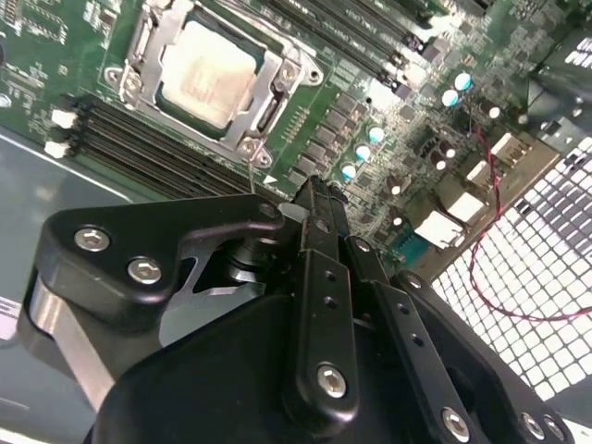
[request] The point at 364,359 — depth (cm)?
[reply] ~8.0 centimeters.
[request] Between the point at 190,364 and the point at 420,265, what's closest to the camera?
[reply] The point at 190,364.
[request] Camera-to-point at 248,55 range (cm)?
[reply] ~18.2 centimeters.
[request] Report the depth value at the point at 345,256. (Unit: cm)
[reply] ~11.8 centimeters.
